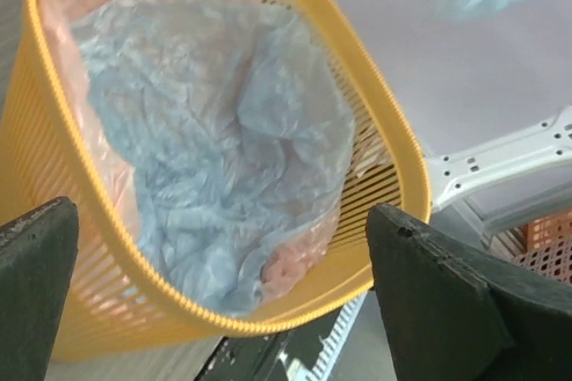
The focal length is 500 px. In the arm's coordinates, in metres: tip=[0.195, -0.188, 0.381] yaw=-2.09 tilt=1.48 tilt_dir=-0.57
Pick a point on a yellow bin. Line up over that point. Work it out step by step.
Yellow bin: at (128, 314)
Where the gripper would land: (3, 378)
Error right in the image ≈ 0.025 m
Error up in the image ≈ 0.005 m
Image right, in the arm's axes = (cos(yaw), sin(yaw)) = (cos(-2.09), sin(-2.09)) = (-0.496, -0.868)
Image up, in the arm's axes = (-sin(yaw), cos(yaw)) = (0.868, -0.496)
Move = error right × image right + error up × image up = 0.025 × (-0.496, -0.868) + 0.005 × (0.868, -0.496) = (-0.008, -0.024) m
Target = tip + move = (0.195, -0.188) + (-0.008, -0.024) = (0.187, -0.212) m
Distance to move = √((-0.008)² + (-0.024)²) = 0.025 m
Lined up already (within 0.02 m)? 0.025 ≥ 0.02, so no
